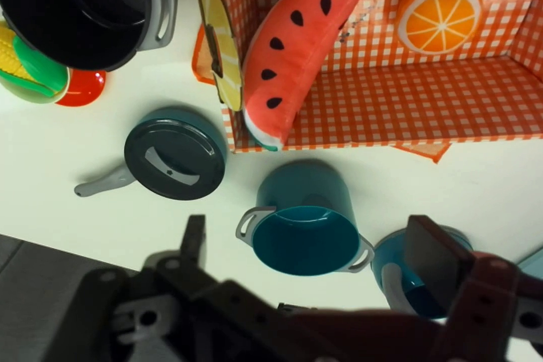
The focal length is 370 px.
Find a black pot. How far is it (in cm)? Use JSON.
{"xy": [90, 33], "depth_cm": 32.1}
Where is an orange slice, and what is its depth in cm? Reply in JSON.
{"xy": [436, 23], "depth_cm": 26.5}
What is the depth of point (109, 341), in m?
0.088
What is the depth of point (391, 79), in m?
0.318
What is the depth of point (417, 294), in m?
0.453
